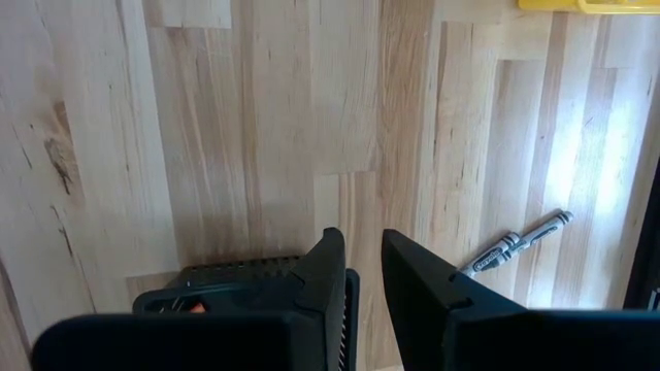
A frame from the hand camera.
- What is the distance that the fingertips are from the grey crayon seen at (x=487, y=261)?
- The grey crayon seen at (x=487, y=261) is 20.2 cm away.
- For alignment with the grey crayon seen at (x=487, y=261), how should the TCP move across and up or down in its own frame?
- To line the gripper up with the grey crayon seen at (x=487, y=261) in its own frame, it should move 11.2 cm right and 9.7 cm down.
